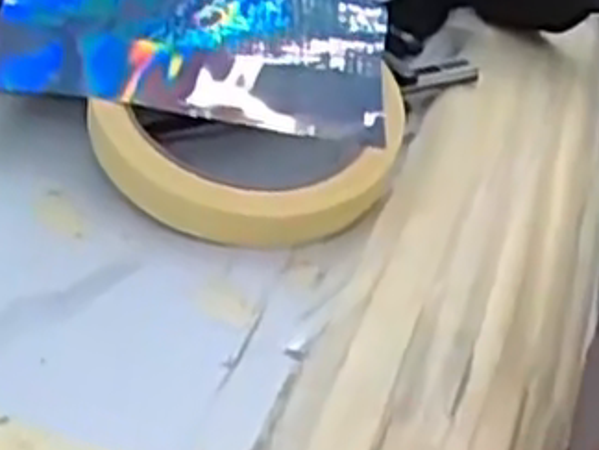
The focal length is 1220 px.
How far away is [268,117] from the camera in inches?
14.97

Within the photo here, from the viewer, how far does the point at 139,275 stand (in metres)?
0.341

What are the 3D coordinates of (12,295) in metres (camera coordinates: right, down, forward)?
(-0.078, 0.019, 0.328)

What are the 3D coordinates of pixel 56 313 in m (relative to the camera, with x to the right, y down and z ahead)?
(-0.065, 0.024, 0.324)

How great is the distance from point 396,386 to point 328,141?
0.318 ft

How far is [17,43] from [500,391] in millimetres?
185

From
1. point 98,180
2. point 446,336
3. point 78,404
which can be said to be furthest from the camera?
point 98,180

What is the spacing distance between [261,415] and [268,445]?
0.010 m

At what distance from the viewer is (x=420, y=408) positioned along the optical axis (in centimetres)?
30.3

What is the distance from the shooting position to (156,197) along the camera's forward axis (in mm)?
355

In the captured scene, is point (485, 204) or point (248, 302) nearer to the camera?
point (248, 302)

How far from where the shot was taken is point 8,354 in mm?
308

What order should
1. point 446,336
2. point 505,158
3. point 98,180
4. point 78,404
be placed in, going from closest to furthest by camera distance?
point 78,404, point 446,336, point 98,180, point 505,158

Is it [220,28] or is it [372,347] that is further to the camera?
[220,28]

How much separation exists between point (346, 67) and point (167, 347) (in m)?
0.122

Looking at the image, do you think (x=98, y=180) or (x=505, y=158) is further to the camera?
(x=505, y=158)

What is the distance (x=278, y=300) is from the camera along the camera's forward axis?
34.1cm

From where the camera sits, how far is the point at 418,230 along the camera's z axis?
0.365m

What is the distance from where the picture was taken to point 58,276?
0.337 meters

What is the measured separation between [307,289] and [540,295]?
0.067 m

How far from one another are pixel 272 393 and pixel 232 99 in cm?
11.1

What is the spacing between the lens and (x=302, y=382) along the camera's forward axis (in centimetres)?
30.8

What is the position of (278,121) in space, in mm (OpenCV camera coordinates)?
(-7, -32, 380)
